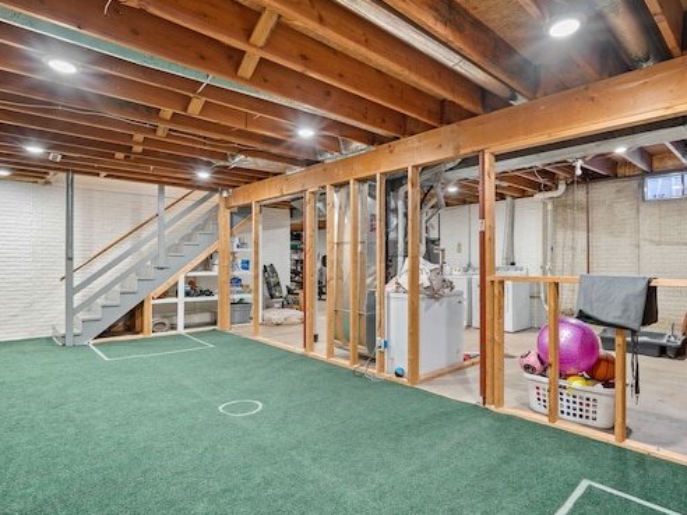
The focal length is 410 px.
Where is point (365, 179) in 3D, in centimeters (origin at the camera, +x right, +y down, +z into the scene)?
(28, -98, 516)

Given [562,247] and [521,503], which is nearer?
[521,503]

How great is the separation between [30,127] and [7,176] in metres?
3.37

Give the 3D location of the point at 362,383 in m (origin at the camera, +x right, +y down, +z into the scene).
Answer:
(0.20, 1.34, 4.39)

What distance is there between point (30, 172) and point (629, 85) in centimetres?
796

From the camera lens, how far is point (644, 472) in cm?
248

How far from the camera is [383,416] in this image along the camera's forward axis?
344 cm

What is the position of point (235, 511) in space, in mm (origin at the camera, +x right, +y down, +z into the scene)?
(-560, 1321, 2154)

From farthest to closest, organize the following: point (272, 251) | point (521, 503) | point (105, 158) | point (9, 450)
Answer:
point (272, 251)
point (105, 158)
point (9, 450)
point (521, 503)

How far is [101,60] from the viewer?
3130 mm

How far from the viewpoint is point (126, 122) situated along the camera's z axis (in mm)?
4390

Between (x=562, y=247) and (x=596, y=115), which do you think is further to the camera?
(x=562, y=247)

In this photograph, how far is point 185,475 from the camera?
252 centimetres

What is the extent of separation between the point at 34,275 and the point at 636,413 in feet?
28.2

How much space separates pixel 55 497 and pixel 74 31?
2738mm

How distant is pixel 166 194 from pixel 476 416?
7280 millimetres

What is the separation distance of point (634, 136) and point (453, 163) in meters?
1.76

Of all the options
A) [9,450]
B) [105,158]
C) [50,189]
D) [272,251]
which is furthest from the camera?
[272,251]

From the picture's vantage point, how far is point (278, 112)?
4145 mm

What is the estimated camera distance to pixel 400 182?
5306mm

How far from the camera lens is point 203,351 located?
19.6 feet

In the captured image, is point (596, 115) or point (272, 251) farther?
point (272, 251)

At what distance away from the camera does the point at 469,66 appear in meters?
2.97
